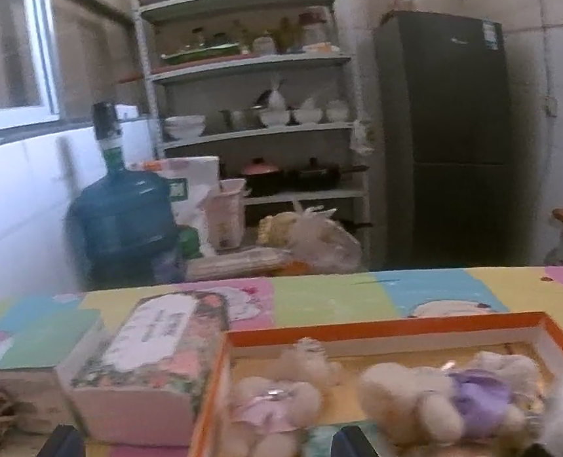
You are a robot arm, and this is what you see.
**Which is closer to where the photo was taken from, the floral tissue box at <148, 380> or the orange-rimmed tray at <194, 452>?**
orange-rimmed tray

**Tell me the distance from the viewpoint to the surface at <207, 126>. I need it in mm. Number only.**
2007

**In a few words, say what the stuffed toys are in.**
An orange-rimmed box

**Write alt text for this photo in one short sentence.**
Stuffed toys and boxes sit on a colourful surface in front of kitchen shelves and a dark fridge.

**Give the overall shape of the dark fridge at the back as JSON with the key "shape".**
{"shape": "tall rectangular box"}

